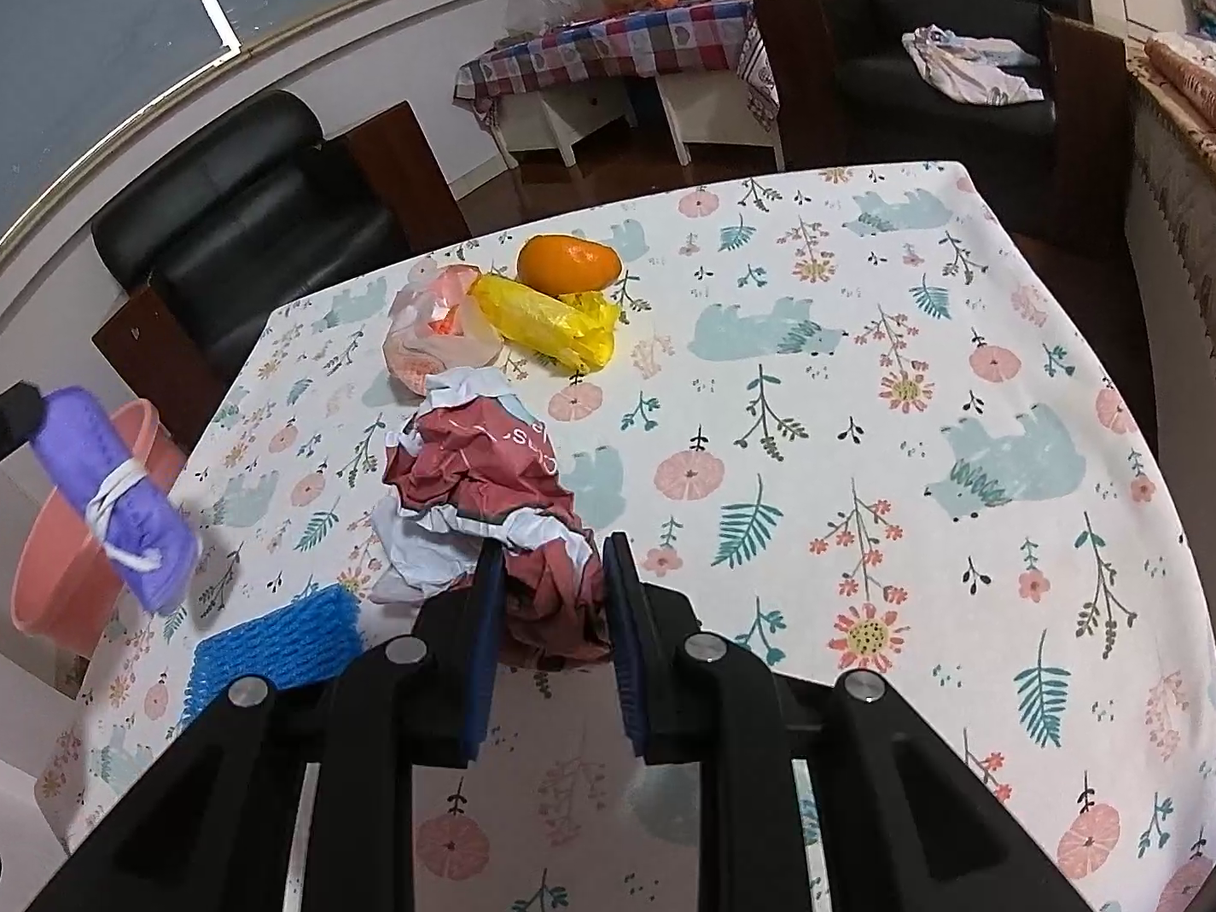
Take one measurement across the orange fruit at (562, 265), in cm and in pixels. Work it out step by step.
Physical size: about 5.4 cm
Edge pixels: (517, 265), (621, 265)
Size in pixels = 621 - 517 = 104 px
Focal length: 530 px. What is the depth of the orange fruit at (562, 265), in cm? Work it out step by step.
Depth = focal length * physical size / size in pixels = 530 * 5.4 / 104 = 27.5 cm
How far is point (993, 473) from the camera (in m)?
0.122
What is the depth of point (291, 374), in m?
0.325
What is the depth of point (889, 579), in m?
0.119
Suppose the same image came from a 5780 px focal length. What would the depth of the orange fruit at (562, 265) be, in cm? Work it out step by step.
Depth = focal length * physical size / size in pixels = 5780 * 5.4 / 104 = 300.1 cm
